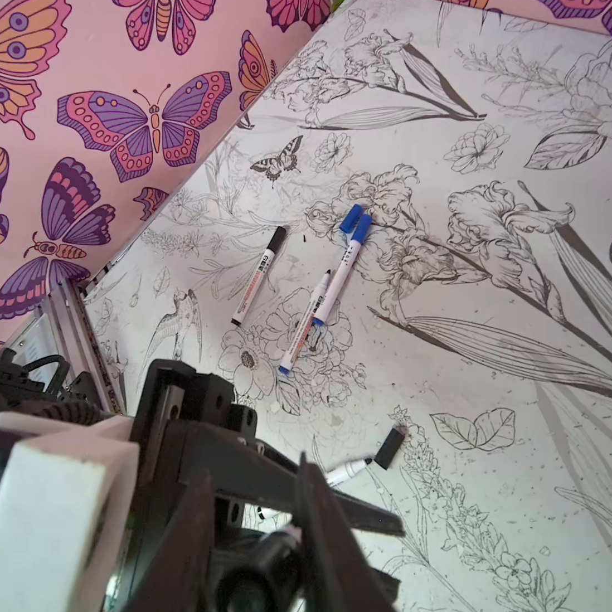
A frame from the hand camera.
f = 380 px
Operator: Taking image rows numbered from the top, is the row of the blue-capped pen at [344, 265] minus the row of the loose black cap at [388, 446] negative or positive?
Robot: negative
Operator: Tap the loose black cap at [388, 446] on its left side, camera view. Does the loose black cap at [388, 446] end up closer or farther, relative to the black-capped pen at [256, 279]?
Robot: farther
Operator: Horizontally in the camera view, the space between the part-hidden pen at [348, 467] and the black-capped pen at [256, 279] lies on which side of the part-hidden pen at [348, 467], left or right?
Robot: left
